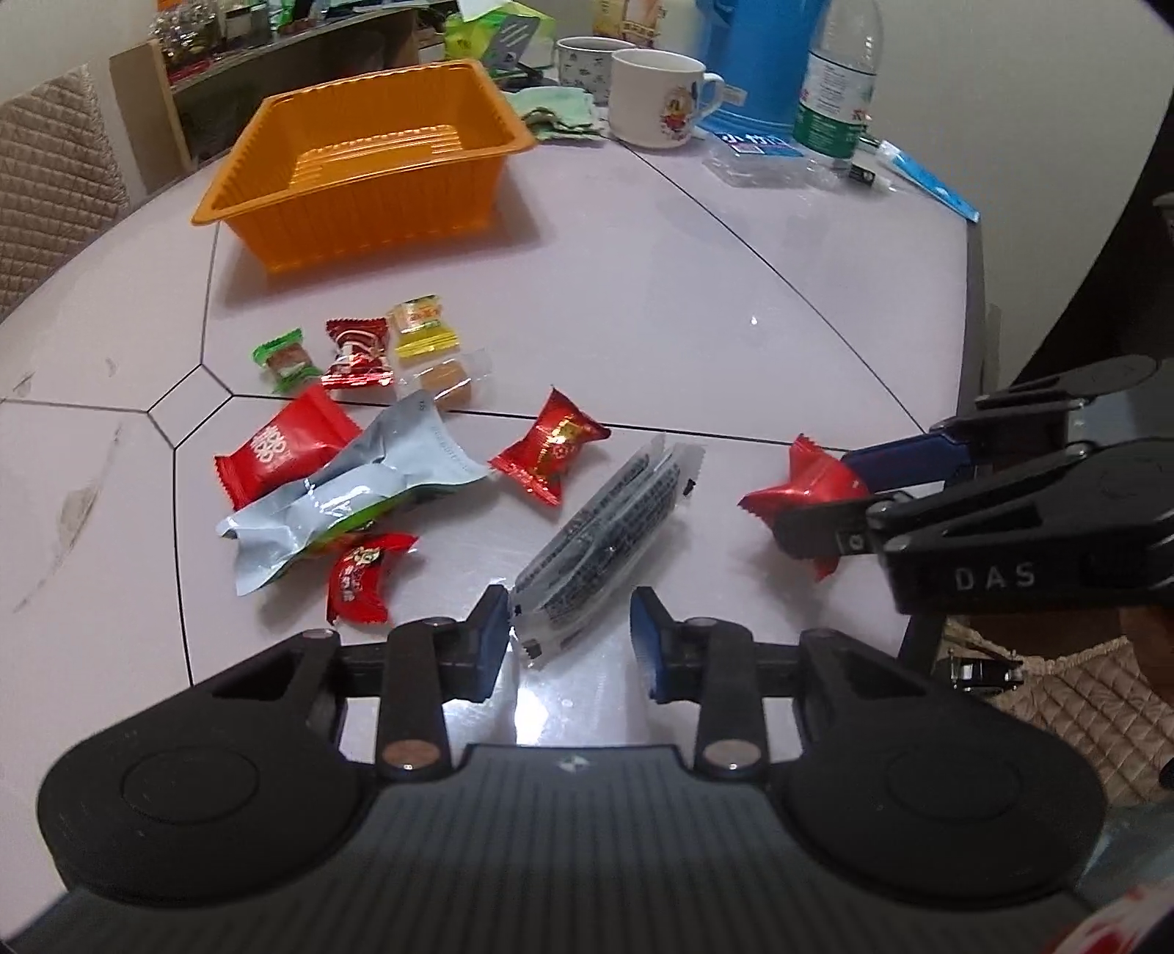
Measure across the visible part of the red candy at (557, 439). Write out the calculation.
Physical span ≈ 4.2 cm
Opposite edges: (521, 487), (580, 410)
Span in pixels = √((580 - 521)² + (487 - 410)²) = 97 px
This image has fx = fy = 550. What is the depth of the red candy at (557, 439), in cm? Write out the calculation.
Distance = focal length × physical span / span in pixels = 550 × 4.2 / 97 = 23.8 cm
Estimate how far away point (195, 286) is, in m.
0.309
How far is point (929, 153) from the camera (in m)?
0.683
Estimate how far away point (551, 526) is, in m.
0.223
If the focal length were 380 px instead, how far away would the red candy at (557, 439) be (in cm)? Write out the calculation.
Distance = focal length × physical span / span in pixels = 380 × 4.2 / 97 = 16.5 cm
